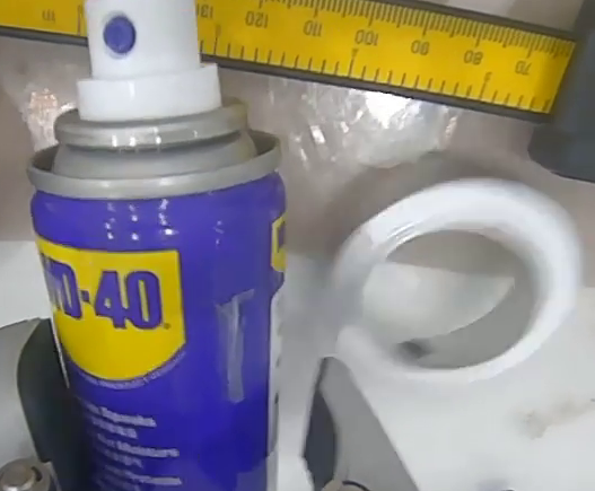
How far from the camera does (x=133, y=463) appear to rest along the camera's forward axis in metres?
0.090

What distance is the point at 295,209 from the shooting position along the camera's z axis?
128 millimetres

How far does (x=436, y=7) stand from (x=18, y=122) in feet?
0.276

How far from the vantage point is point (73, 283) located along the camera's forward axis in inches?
3.20

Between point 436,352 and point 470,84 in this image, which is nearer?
point 470,84

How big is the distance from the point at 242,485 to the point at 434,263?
0.070 meters

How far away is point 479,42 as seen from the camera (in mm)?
114

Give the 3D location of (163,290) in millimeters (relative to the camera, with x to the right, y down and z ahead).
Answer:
(-20, 6, 80)

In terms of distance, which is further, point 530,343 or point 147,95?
point 530,343

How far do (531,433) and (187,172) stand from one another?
0.427 ft

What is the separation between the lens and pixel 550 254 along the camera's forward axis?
0.127 m

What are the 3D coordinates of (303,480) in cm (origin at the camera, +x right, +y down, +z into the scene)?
(0.3, 7.0, 15.7)

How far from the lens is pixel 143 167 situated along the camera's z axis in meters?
0.077

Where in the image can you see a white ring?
(457, 279)

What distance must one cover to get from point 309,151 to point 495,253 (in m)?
0.050

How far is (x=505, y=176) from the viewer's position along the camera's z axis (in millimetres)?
131

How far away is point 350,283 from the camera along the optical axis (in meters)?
0.135

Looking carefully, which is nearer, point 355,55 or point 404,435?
point 355,55
